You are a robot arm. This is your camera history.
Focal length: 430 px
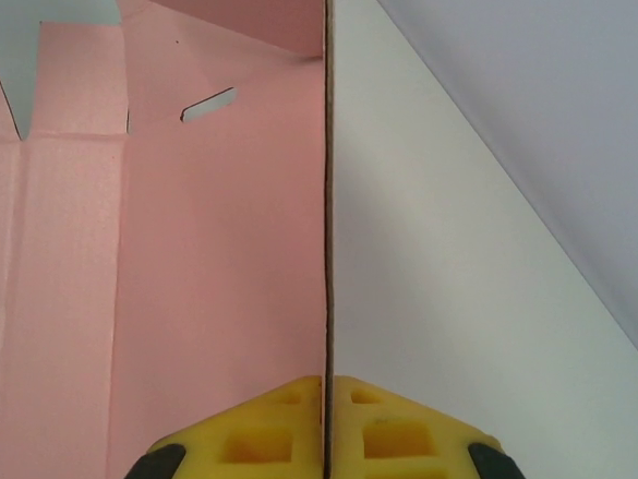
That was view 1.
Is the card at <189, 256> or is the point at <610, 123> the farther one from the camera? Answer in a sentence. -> The point at <610, 123> lies farther out.
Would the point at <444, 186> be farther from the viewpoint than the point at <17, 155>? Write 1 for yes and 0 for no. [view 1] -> 1
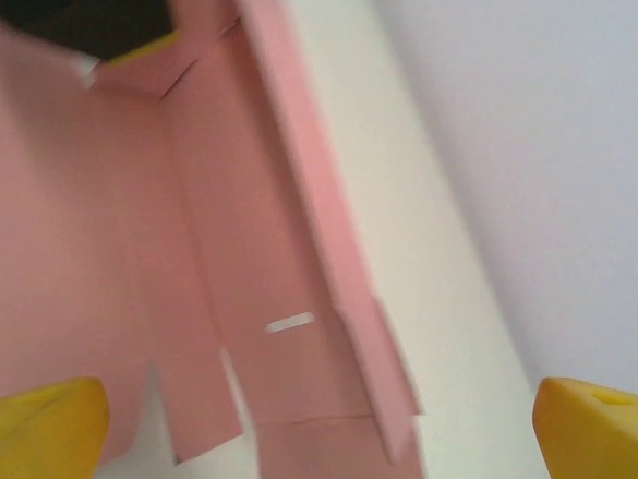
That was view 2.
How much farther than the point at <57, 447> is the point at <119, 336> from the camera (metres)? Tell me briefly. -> Roughly 0.134 m.
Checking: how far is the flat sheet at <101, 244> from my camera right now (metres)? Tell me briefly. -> About 0.215 m from the camera.
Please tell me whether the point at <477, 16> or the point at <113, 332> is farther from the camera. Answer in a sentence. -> The point at <477, 16> is deeper.
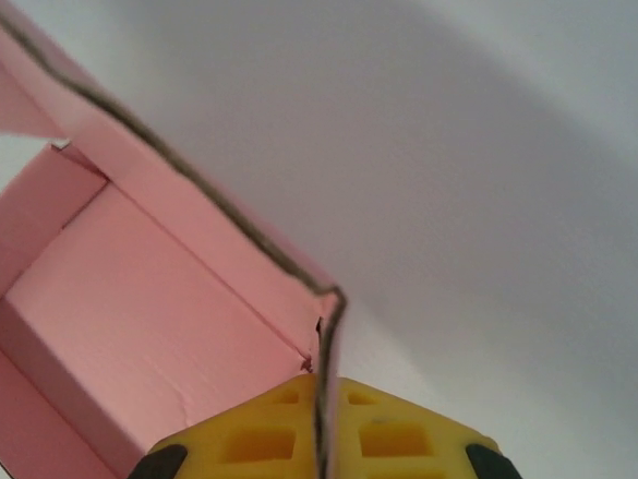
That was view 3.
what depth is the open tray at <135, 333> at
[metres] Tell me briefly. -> Around 0.207 m.
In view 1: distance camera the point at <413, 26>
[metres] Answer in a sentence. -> It's about 0.508 m away.
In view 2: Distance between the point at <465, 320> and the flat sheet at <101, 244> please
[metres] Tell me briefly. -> Best guess: 0.396 m.
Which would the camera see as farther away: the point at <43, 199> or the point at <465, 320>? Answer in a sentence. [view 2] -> The point at <465, 320> is further away.
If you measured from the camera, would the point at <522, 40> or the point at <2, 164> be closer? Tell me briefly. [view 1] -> Going with the point at <2, 164>.
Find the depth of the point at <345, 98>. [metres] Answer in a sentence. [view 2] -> That's 0.424 m.
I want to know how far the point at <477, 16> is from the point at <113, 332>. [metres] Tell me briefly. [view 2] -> Approximately 0.531 m.
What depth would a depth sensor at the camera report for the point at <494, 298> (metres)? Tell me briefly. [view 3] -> 0.201 m or so.
